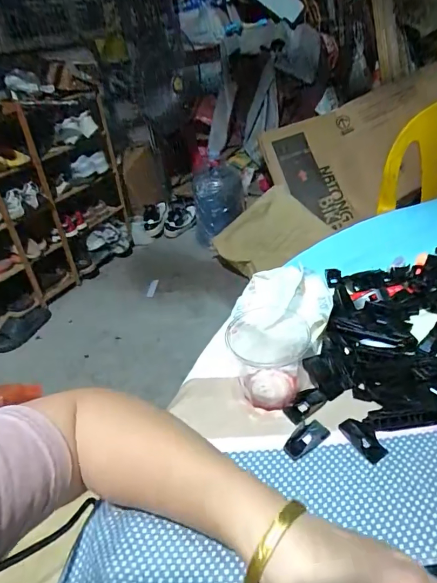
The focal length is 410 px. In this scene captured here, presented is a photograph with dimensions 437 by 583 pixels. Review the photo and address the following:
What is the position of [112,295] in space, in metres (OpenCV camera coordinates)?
(-0.535, 0.021, 2.076)

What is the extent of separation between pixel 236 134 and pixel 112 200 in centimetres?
96.2

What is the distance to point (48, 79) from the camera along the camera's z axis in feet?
7.12

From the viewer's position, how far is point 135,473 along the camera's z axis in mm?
288

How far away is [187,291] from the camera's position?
208.0cm

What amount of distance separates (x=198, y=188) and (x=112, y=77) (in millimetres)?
989

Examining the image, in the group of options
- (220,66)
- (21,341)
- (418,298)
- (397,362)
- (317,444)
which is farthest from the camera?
(220,66)

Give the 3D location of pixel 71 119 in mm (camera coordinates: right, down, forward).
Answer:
(-714, -834, 2030)

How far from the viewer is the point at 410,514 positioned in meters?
0.28

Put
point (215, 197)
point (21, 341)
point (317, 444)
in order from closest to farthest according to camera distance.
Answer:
1. point (317, 444)
2. point (21, 341)
3. point (215, 197)

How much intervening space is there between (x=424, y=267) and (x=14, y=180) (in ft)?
5.78

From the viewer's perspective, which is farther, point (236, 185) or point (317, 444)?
point (236, 185)

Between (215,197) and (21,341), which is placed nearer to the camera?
(21,341)

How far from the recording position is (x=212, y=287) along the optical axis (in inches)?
81.88

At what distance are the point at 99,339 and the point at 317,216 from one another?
4.140 feet

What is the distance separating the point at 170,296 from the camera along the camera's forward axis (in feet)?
6.73

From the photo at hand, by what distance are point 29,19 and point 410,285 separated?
184.3 centimetres

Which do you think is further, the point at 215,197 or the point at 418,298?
the point at 215,197

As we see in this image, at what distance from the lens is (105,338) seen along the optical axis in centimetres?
196.6

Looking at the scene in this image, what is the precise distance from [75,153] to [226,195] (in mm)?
793

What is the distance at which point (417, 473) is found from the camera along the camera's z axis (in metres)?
0.30

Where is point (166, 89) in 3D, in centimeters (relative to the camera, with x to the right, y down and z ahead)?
(-31.7, -124.2, 256.4)

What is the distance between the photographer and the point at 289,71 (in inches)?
100.17
